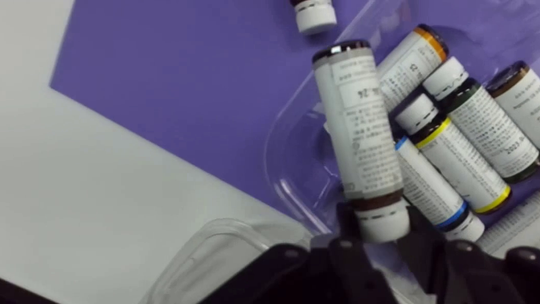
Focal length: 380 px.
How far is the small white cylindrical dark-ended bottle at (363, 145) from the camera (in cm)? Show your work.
Physical size: about 8.0 cm
Opposite edges: (338, 43), (387, 241)
Size in the image = sqrt((387 - 338)^2 + (241 - 43)^2) = 204 px
Depth = focal length * physical size / size in the image = 380 * 8.0 / 204 = 14.9 cm
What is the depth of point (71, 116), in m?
0.26
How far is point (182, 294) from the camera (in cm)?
27.9
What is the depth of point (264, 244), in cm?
26.2
